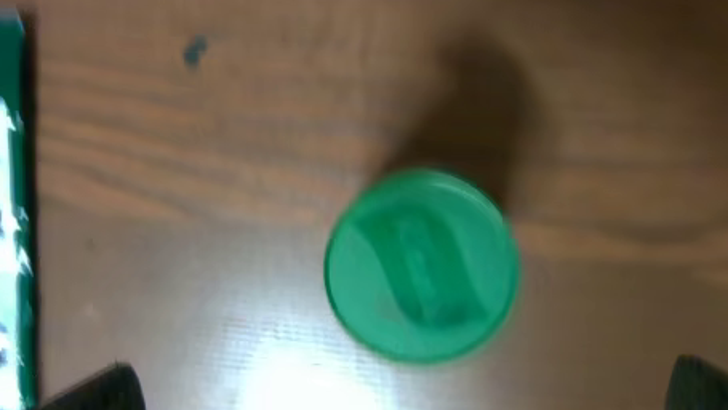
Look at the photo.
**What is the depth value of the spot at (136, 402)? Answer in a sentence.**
The spot at (136, 402) appears at a camera distance of 10 cm.

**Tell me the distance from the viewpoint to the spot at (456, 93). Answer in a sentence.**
From the viewpoint of this photo, the spot at (456, 93) is 24 cm away.

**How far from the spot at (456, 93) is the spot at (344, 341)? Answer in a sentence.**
A string stretched from the spot at (344, 341) to the spot at (456, 93) would measure 13 cm.

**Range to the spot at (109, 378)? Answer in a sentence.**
The spot at (109, 378) appears at a camera distance of 9 cm.

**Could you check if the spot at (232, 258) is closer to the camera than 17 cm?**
nope

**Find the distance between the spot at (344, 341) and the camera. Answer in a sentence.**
The spot at (344, 341) is at a depth of 26 cm.

